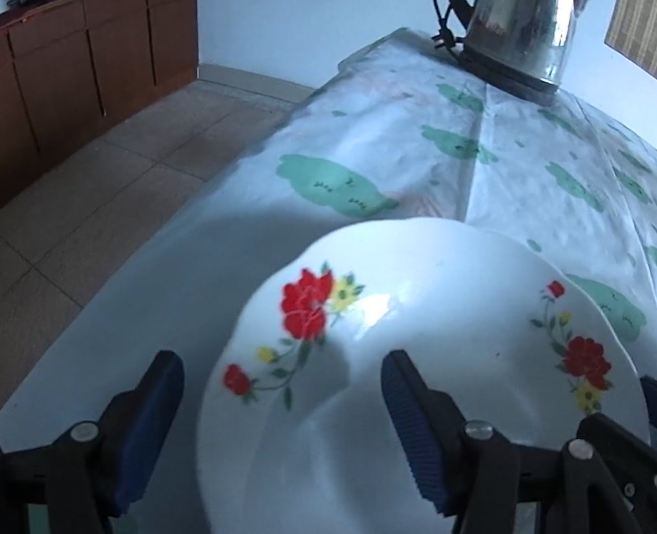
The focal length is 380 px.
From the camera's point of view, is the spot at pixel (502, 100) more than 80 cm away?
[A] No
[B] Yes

A

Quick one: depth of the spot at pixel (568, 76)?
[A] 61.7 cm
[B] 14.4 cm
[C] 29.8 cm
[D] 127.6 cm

D

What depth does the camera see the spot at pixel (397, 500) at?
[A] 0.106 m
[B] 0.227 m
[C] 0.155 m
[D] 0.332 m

A

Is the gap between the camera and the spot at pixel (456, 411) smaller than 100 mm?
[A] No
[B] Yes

B

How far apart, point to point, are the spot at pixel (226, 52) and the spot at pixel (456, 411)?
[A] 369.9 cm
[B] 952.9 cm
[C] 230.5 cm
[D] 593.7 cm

C

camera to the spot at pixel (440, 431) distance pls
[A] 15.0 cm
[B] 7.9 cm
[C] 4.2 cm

B

